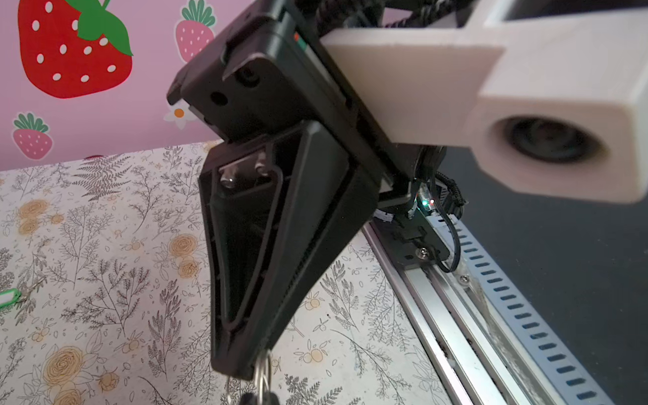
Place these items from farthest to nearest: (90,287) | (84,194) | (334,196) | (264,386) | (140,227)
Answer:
(84,194)
(140,227)
(90,287)
(334,196)
(264,386)

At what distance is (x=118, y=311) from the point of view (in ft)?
1.127

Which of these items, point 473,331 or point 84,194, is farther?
point 84,194

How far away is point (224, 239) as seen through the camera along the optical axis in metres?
0.129

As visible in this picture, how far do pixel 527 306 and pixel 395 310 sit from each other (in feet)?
0.466

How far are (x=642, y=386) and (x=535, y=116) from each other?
1.325 feet

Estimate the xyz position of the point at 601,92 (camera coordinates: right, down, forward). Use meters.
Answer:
(0.050, -0.019, 0.074)

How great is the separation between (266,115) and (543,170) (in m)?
0.080

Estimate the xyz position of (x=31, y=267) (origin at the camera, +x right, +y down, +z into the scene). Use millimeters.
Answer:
(-384, 80, 370)

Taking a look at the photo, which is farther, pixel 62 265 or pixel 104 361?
pixel 62 265

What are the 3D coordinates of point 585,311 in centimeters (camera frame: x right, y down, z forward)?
(27.4, 11.0, 41.4)

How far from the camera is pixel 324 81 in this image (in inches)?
4.59

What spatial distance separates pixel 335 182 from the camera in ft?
0.401

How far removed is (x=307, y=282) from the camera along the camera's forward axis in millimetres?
118

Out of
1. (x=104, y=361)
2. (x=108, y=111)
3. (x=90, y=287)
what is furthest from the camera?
(x=108, y=111)

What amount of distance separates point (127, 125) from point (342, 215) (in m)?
0.626

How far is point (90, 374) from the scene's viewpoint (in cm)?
29.2

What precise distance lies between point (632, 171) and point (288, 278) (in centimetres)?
8.5

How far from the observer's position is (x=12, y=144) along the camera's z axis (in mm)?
541

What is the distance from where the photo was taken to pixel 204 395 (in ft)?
0.968

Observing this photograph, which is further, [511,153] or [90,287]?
[90,287]

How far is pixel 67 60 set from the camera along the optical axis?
0.498 metres

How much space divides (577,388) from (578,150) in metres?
0.357
